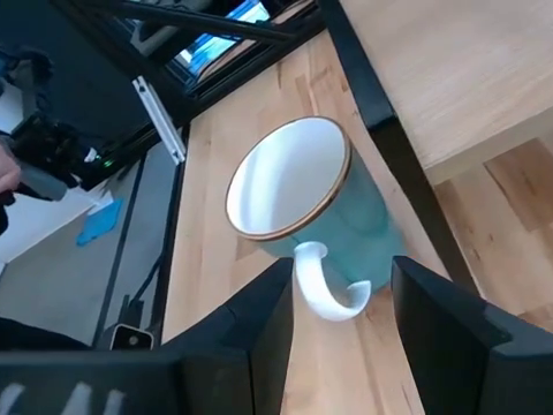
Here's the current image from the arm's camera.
Operator: Robot, how far forward along the tool axis is the teal mug at pixel 307,208 from your fingertips?
Robot: Approx. 0.103 metres.
Operator: Which way to the teal mug at pixel 307,208 from the tool tip, left or right?
Robot: Should be left.
